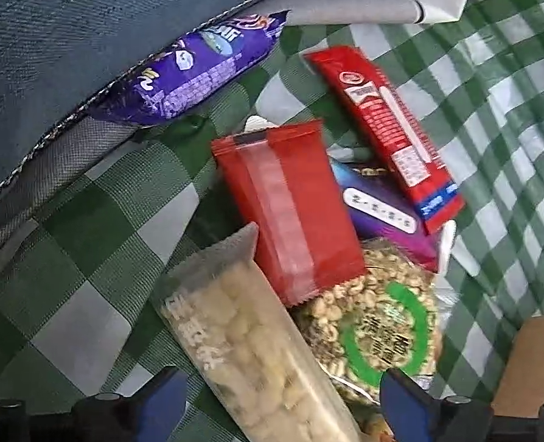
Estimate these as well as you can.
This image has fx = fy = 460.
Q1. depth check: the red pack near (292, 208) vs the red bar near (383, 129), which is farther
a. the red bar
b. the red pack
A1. a

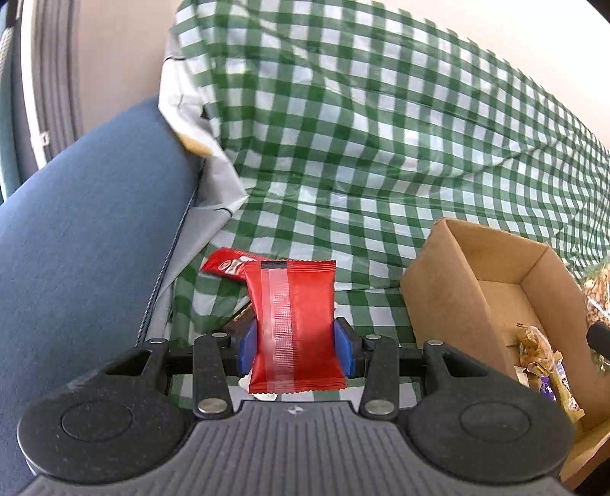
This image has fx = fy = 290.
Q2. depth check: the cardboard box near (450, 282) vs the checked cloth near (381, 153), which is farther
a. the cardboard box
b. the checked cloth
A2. b

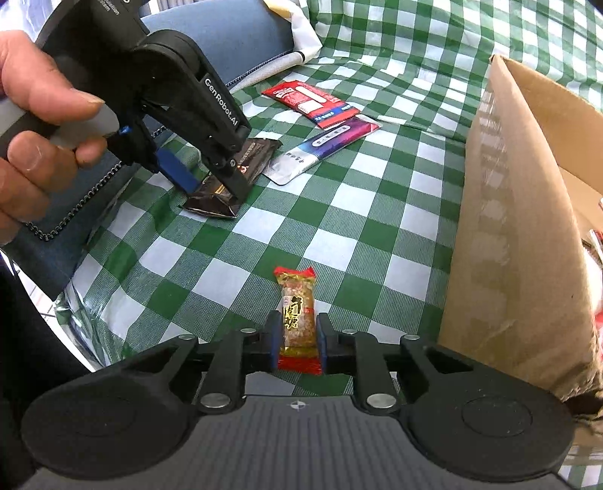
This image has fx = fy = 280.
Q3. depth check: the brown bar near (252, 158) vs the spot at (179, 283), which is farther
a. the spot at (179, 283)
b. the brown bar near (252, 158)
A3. b

